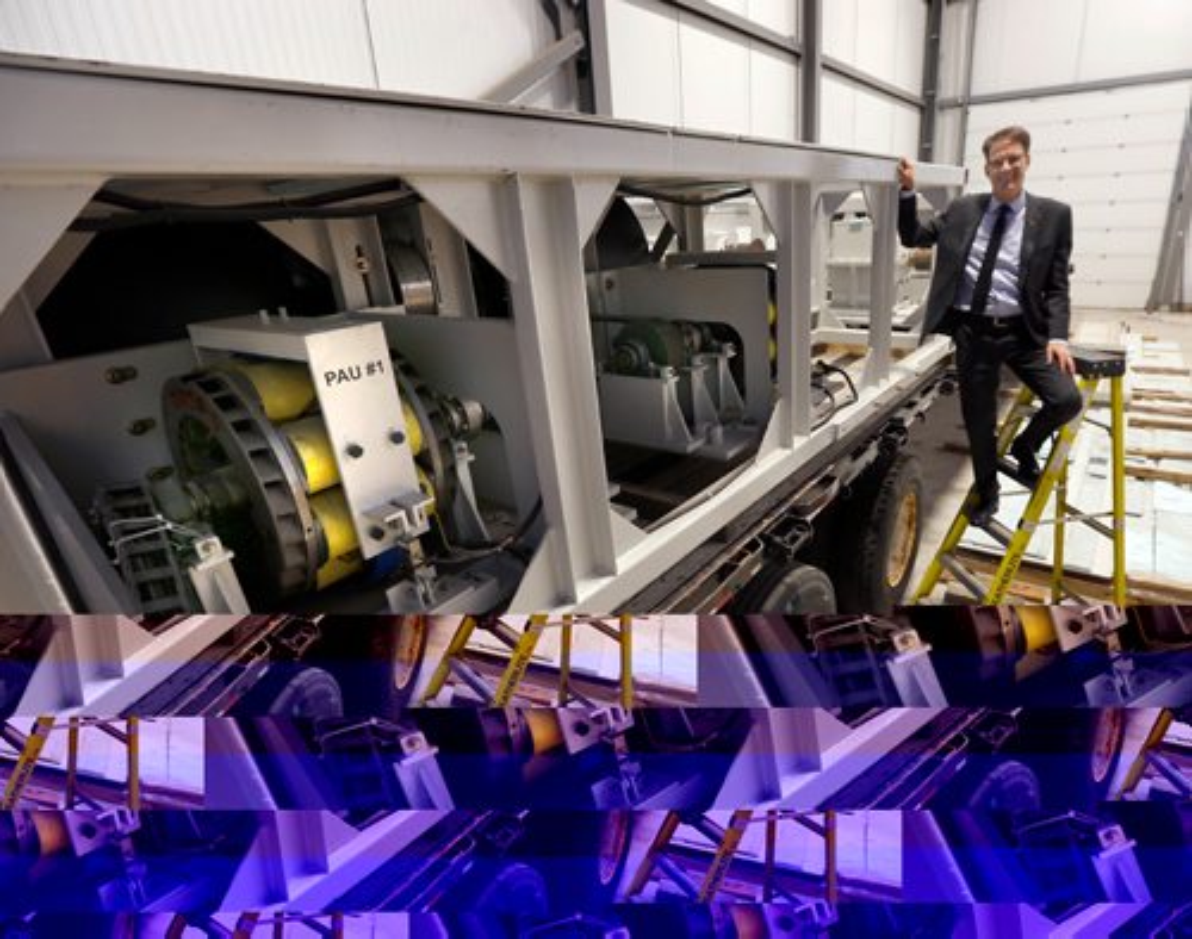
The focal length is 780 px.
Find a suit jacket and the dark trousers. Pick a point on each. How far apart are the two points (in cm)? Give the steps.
Suit jacket: at (1031, 270), depth ~ 367.9 cm
Dark trousers: at (985, 387), depth ~ 393.5 cm
Offset in the image plane ~ 53.3 cm
Depth offset = 393.5 - 367.9 = 25.6 cm
Straight-line distance = sqrt(offset in the image plane**2 + depth offset**2) = sqrt(53.3**2 + 25.6**2) = 59.1 cm
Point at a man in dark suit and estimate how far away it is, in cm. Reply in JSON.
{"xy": [1000, 303], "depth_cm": 378.8}
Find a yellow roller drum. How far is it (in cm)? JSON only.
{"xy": [280, 387], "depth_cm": 242.6}
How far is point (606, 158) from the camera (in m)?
2.266
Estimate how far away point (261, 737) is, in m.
2.029
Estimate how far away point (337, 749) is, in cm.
203.4
